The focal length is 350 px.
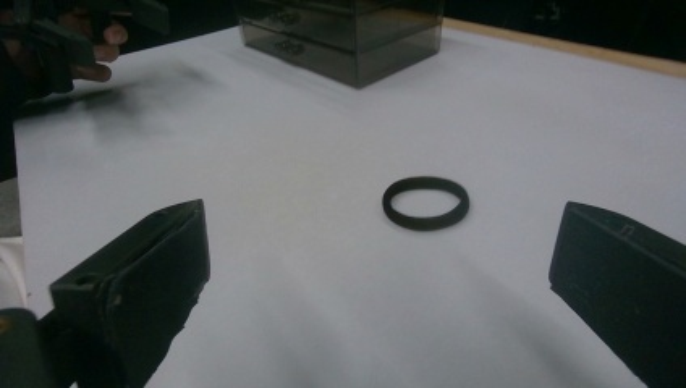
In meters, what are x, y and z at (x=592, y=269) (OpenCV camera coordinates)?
(0.056, 0.017, 0.078)

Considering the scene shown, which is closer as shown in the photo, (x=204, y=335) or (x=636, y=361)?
(x=636, y=361)

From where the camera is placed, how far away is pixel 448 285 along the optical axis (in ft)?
0.56

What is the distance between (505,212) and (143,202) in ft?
0.78

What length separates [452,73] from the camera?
0.36 metres

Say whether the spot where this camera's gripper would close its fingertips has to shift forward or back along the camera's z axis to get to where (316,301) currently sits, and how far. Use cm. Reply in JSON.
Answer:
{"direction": "forward", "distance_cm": 5.9}

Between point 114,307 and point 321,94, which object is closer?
point 114,307

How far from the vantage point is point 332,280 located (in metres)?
0.18

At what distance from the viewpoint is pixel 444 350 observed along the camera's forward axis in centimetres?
14.8

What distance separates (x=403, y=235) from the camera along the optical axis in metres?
0.20

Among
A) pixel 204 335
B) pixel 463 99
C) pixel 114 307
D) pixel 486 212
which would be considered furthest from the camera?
pixel 463 99

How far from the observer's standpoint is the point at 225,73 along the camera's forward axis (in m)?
0.41

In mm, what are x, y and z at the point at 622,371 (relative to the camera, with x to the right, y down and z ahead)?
(109, 69, 136)

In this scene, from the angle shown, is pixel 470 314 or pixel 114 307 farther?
pixel 470 314

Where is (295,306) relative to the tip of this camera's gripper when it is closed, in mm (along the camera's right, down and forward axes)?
(-32, 48, 58)

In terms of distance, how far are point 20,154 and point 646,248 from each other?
0.43m

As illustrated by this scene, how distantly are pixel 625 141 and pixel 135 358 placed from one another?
1.021 feet

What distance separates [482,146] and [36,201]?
33.1 cm

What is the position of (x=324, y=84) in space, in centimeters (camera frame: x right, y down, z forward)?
(-1.9, -11.3, 36.4)

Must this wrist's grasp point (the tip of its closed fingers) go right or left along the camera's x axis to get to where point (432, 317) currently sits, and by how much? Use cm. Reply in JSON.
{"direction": "right", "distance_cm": 3.2}

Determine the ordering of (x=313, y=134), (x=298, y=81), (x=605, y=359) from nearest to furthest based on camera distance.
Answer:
(x=605, y=359) → (x=313, y=134) → (x=298, y=81)

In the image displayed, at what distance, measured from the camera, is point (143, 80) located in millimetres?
425

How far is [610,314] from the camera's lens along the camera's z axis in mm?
75

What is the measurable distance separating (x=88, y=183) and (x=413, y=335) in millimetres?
263

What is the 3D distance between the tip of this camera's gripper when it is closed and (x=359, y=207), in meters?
0.11

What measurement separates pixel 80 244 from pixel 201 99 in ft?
0.64

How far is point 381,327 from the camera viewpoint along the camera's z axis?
158 millimetres
